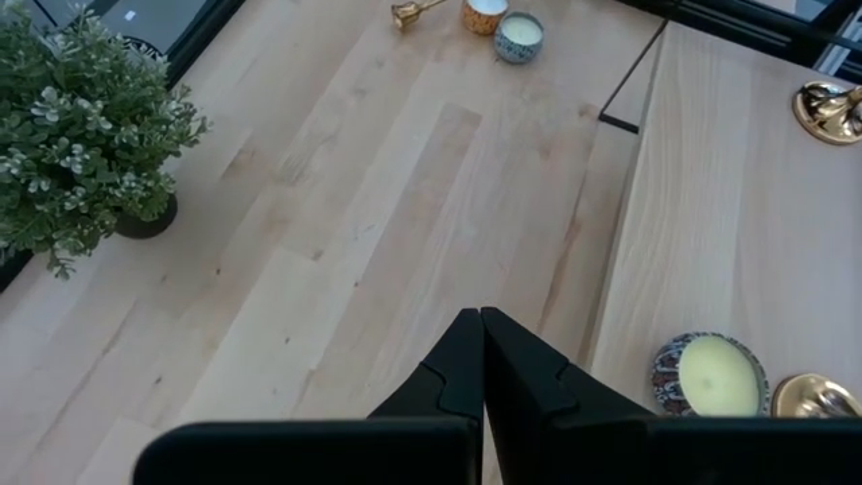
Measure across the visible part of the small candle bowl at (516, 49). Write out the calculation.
Actual span: about 6.3 cm
Opposite edges: (494, 38), (543, 38)
Apparent span = 543 - 494 = 49 px
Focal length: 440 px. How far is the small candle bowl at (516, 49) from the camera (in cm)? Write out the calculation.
Distance from the camera = focal length * actual span / apparent span = 440 * 6.3 / 49 = 56.6 cm
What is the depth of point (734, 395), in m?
0.260
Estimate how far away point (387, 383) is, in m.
0.413
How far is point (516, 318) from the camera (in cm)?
44.9
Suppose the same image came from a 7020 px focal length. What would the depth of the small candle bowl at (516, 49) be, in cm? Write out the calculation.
Distance from the camera = focal length * actual span / apparent span = 7020 * 6.3 / 49 = 902.6 cm
